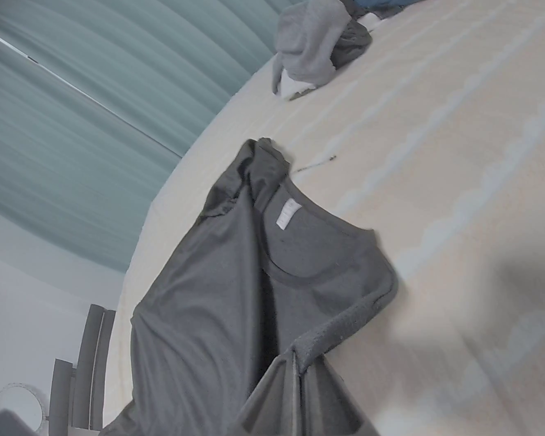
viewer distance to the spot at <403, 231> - 0.123 meters.
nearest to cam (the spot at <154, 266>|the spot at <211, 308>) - The spot at <211, 308>.
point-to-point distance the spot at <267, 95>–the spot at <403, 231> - 0.554 meters.
